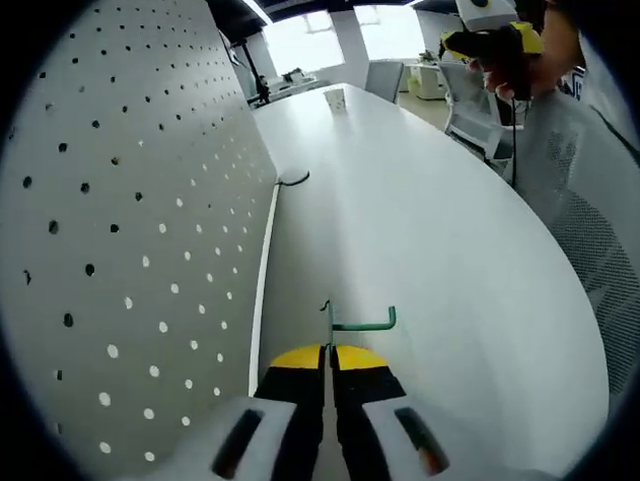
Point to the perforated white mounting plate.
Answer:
(129,229)

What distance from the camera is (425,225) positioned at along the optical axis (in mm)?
213

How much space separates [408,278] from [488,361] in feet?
0.345

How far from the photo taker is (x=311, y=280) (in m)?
0.208

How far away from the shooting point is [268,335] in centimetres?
17.8

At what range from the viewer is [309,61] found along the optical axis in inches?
152.45

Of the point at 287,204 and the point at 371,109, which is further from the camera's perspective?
the point at 371,109

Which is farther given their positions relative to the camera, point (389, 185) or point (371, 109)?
point (371, 109)

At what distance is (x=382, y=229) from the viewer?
0.226m

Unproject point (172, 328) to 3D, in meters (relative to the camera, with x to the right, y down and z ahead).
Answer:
(-0.082, 0.048, 0.092)

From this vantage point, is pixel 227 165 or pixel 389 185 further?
pixel 389 185

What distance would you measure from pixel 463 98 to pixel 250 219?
154.9cm

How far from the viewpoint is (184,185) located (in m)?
0.127

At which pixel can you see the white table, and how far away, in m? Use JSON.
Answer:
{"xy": [433, 229], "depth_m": 0.205}

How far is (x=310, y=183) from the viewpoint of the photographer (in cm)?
33.7

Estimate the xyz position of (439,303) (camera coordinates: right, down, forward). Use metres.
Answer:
(0.099, 0.052, 0.153)

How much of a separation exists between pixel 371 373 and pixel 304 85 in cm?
362.9

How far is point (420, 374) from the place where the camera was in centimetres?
12.0

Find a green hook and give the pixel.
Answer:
(366, 327)

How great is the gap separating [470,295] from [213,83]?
1.111 ft
